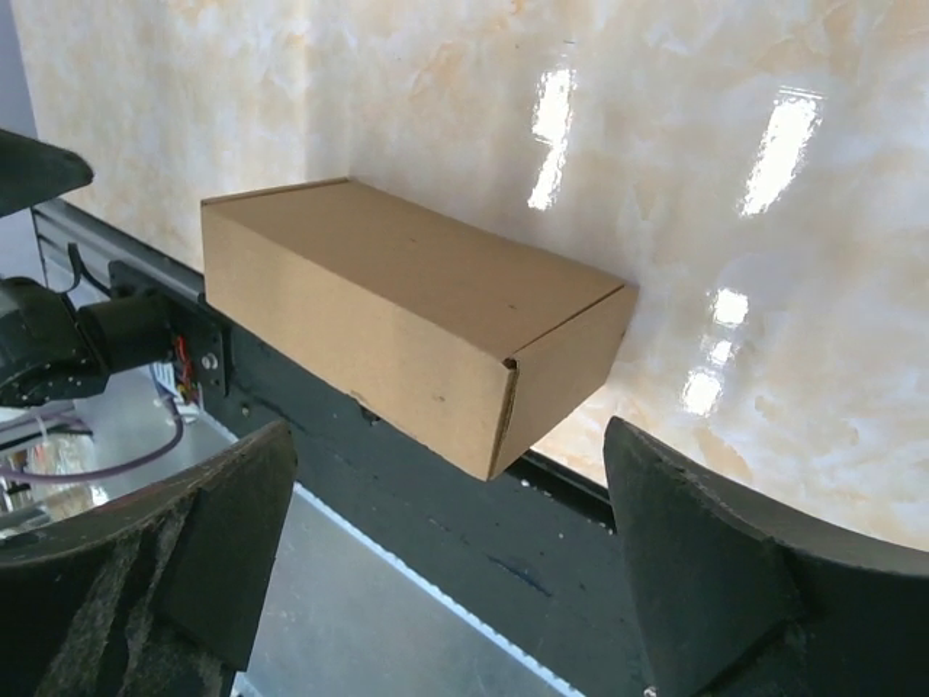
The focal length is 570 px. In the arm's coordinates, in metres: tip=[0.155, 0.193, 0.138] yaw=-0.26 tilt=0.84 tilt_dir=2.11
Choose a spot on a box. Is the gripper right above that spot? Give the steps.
Box: pixel (469, 334)
Where the gripper would land: (640, 325)
Gap right in the picture ~ -0.025 m
Gap up in the picture ~ 0.012 m
Picture right, in the arm's axes = (cos(yaw), sin(yaw)) = (cos(-0.26), sin(-0.26)) = (0.966, -0.257)
Picture up, in the arm's axes = (-sin(yaw), cos(yaw)) = (0.257, 0.966)
Move = gap right * picture right + gap up * picture up = -0.025 * (0.966, -0.257) + 0.012 * (0.257, 0.966) = (-0.021, 0.018) m
Goal = tip + move = (0.155, 0.193) + (-0.021, 0.018) = (0.134, 0.211) m
Length of the move = sqrt((-0.021)**2 + 0.018**2) = 0.028 m
Lined up (within 0.02 m)? 0.028 >= 0.02, so no
